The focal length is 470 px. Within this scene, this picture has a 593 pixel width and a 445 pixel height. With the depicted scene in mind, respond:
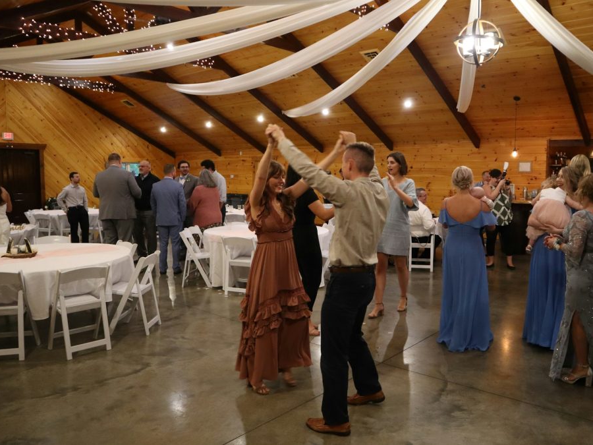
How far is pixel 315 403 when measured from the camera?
306cm

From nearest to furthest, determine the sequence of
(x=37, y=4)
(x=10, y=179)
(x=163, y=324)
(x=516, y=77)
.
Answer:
(x=163, y=324), (x=37, y=4), (x=516, y=77), (x=10, y=179)

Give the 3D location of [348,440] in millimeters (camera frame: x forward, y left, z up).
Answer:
(2609, -291, -1218)

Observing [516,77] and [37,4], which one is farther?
[516,77]

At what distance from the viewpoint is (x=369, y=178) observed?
9.05 ft

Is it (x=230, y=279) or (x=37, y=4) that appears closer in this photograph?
(x=230, y=279)

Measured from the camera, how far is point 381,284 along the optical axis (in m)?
4.93

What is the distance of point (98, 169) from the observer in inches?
619

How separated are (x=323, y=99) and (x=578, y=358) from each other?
3812mm

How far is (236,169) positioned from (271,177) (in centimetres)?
1349

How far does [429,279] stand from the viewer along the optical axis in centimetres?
686

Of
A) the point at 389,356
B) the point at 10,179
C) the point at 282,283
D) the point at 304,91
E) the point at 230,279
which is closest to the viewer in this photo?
the point at 282,283

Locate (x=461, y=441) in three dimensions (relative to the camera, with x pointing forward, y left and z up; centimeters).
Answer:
(258, -92, -122)

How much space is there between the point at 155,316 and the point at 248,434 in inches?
102

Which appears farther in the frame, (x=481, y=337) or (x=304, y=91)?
(x=304, y=91)

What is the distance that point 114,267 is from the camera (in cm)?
449

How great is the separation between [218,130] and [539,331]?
12.9 metres

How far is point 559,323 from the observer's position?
12.4ft

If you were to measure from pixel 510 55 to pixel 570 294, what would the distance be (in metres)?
6.72

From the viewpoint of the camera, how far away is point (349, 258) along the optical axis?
8.18 ft

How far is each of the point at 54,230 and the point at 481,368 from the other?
33.0ft

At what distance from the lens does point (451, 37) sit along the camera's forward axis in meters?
8.48

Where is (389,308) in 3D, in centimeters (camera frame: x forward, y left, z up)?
(528, -106, -97)
